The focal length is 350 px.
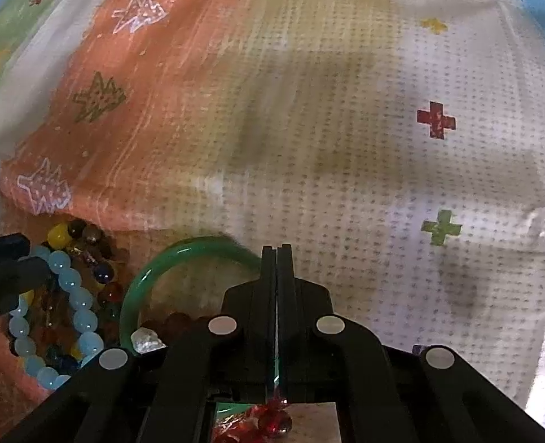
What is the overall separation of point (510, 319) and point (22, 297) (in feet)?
0.726

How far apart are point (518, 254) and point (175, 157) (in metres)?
0.152

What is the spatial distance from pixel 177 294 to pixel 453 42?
189mm

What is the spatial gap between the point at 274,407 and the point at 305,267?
2.30 inches

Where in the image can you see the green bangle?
[175, 258]

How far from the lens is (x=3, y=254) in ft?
0.419

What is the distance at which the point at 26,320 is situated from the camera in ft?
0.462

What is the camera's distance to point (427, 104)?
0.145 m

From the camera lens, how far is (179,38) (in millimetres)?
178

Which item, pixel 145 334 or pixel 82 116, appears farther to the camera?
pixel 82 116

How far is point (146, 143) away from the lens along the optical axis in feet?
0.520

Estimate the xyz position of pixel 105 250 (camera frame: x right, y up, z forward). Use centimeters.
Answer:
(-7.9, -1.6, 15.2)

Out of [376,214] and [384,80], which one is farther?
[384,80]

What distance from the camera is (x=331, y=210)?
0.134 m

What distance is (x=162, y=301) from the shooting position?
145 millimetres

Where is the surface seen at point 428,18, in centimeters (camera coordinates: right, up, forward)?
(9.0, 11.3, 15.8)

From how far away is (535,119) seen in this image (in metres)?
0.135
